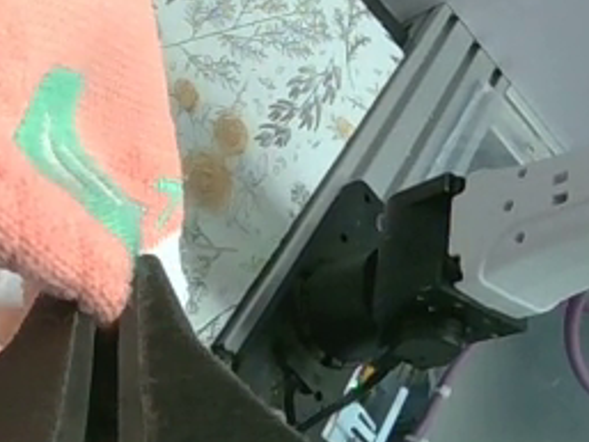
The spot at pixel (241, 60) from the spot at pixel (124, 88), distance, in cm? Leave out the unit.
53.1

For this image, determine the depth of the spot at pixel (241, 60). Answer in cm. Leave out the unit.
66.4

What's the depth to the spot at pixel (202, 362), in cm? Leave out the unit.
9.8

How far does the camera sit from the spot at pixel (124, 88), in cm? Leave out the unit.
14.1

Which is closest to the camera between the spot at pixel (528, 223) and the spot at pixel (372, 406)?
spot at pixel (528, 223)

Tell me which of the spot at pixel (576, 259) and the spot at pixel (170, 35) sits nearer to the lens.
spot at pixel (576, 259)

